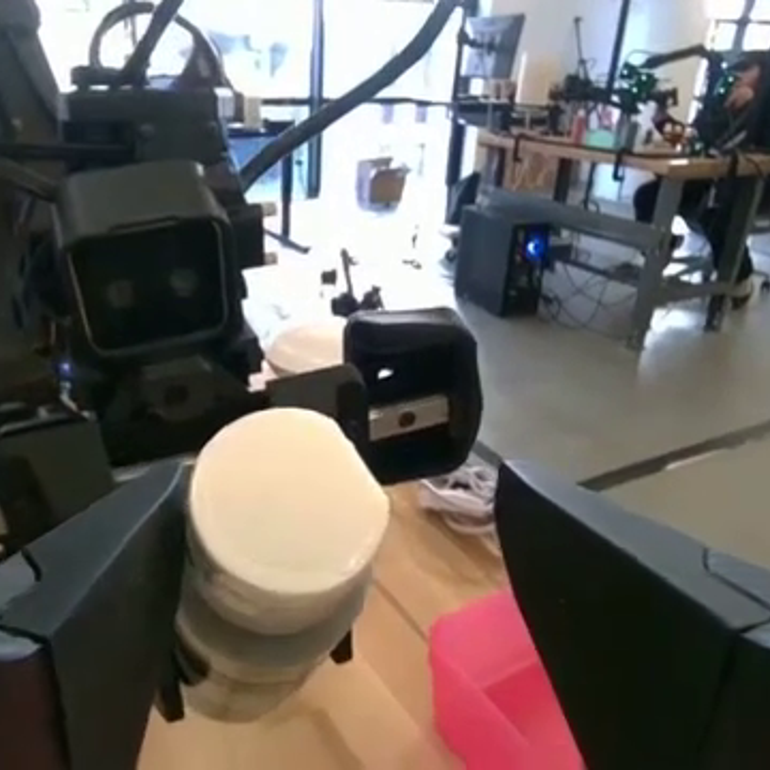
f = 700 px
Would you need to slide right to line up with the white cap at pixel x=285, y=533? No.
